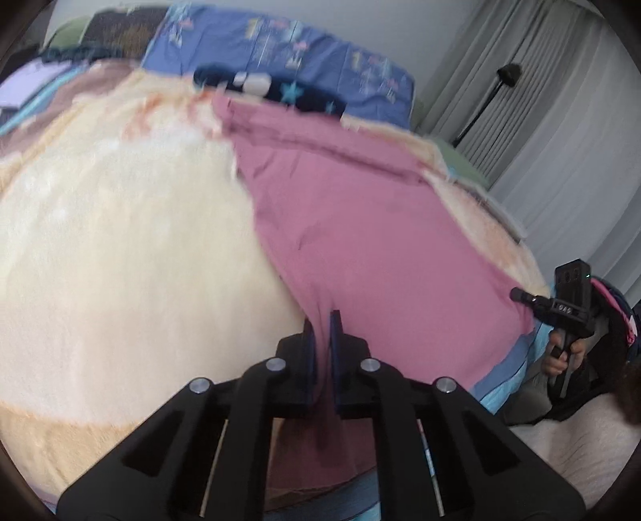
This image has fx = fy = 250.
Question: Estimate how far from the lens the surface at (x=475, y=223) is. Roughly is fine. Use a full sentence.
Answer: The depth of the surface at (x=475, y=223) is 470 mm.

Question: Please give distance of the surface at (x=208, y=111) from the surface at (x=223, y=104). Roughly is fine. Use a full sentence.
Answer: The straight-line distance between the surface at (x=208, y=111) and the surface at (x=223, y=104) is 31 mm.

Question: i need the depth for the surface at (x=286, y=242)
Roughly is fine. Use a full sentence.
Answer: The scene depth at the surface at (x=286, y=242) is 197 mm.

Question: camera to the surface at (x=208, y=111) distance pls
Roughly is fine. Use a full sentence.
Answer: The depth of the surface at (x=208, y=111) is 329 mm.

